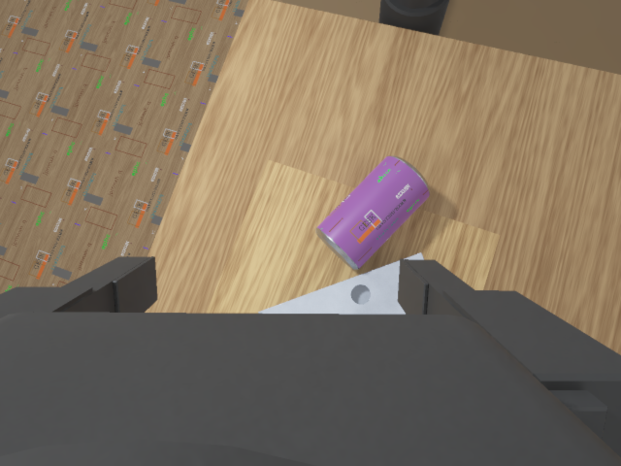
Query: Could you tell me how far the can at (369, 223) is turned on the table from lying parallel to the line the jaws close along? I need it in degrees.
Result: 45°
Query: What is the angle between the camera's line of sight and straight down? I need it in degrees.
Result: 12°
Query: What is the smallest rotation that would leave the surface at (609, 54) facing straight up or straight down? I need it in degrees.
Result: 90°
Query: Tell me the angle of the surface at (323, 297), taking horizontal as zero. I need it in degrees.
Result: 0°
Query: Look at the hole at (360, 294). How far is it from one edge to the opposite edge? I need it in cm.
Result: 2.2 cm
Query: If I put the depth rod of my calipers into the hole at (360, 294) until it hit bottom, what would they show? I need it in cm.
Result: 1.3 cm
